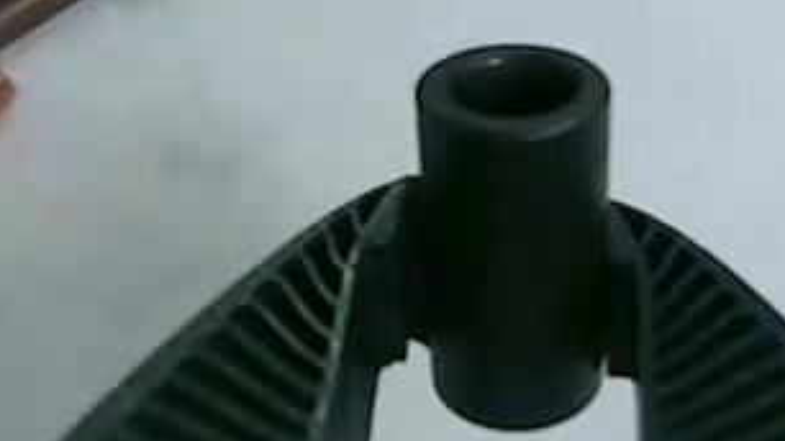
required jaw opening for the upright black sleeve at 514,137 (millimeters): 22
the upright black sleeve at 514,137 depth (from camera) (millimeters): 116
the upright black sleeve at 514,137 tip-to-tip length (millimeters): 44
